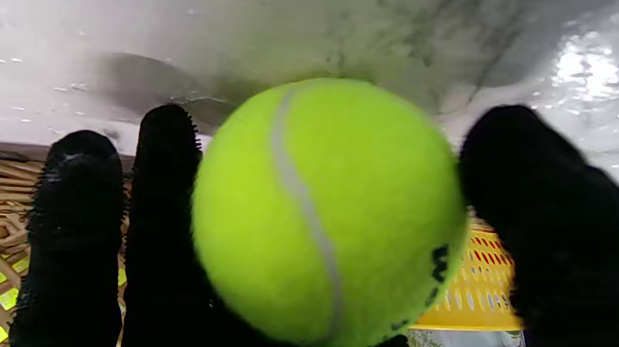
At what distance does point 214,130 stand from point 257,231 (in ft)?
0.23

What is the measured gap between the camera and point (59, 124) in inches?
5.09

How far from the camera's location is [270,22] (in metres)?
0.08

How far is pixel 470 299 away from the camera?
0.29 metres

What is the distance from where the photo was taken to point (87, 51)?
0.09m

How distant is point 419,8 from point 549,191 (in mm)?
40

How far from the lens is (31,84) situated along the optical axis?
0.10 m

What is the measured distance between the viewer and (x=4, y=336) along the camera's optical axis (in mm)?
131

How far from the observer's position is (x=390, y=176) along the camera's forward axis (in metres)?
0.08

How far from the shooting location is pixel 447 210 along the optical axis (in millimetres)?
84

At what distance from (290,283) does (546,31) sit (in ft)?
0.24

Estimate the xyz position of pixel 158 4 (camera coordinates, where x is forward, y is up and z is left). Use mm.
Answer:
(76, 33, 29)

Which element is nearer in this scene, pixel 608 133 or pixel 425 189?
pixel 425 189

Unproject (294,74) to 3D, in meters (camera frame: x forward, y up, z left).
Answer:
(0.105, 0.025, 0.004)

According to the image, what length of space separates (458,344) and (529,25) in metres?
1.25

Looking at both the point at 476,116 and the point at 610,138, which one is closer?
the point at 476,116

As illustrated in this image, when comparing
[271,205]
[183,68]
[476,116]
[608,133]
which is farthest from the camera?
[608,133]

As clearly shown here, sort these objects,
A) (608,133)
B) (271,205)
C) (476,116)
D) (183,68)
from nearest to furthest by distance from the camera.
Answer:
1. (271,205)
2. (183,68)
3. (476,116)
4. (608,133)

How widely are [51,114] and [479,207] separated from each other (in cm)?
12.1

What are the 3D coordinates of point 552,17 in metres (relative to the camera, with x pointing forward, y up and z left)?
(0.088, 0.032, -0.048)

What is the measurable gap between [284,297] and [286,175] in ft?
0.07

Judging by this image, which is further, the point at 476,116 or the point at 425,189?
the point at 476,116

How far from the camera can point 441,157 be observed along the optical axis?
0.09 metres
